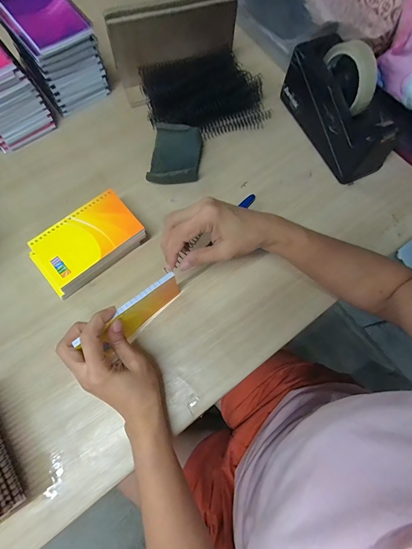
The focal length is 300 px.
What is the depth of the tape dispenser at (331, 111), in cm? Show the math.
Edges: (296, 45), (375, 172)
Actual size ≈ 21.7 cm
Size in pixels = √((375 - 296)² + (172 - 45)²) = 150 px
Distance = focal length · actual size / size in pixels = 300 · 21.7 / 150 = 43.4 cm
